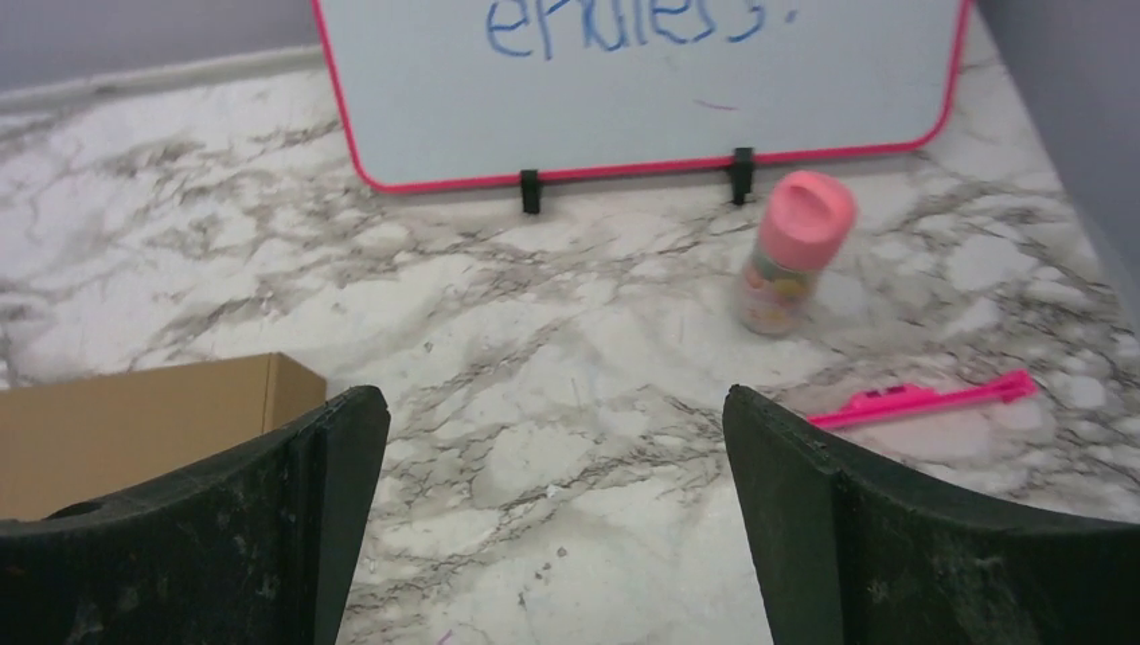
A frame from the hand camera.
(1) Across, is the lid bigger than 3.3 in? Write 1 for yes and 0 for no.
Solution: 0
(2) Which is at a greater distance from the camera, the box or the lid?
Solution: the box
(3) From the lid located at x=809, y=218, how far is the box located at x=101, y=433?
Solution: about 16.5 in
